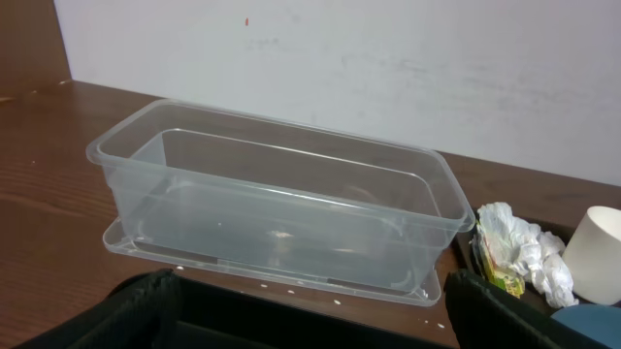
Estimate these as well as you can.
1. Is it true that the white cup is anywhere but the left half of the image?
yes
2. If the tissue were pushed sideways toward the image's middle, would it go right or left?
left
